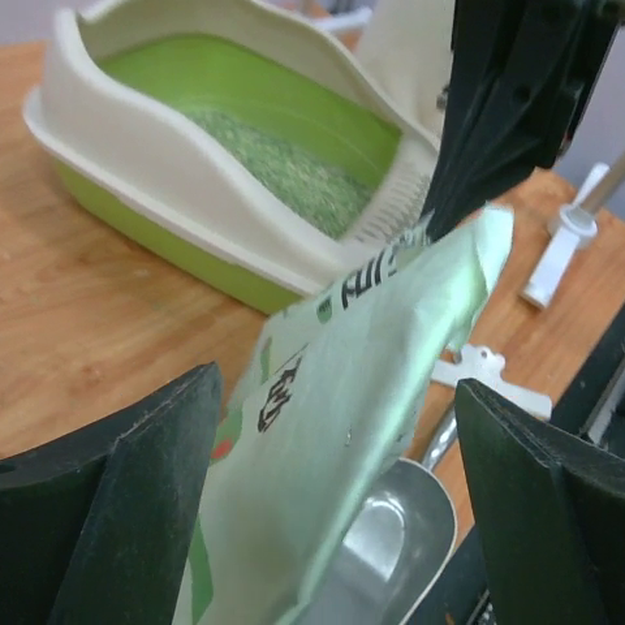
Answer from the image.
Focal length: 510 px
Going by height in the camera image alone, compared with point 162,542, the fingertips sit higher.
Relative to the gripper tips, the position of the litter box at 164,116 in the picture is higher.
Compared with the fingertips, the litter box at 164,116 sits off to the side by 12 centimetres left.
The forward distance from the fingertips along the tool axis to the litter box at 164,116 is 24 centimetres.
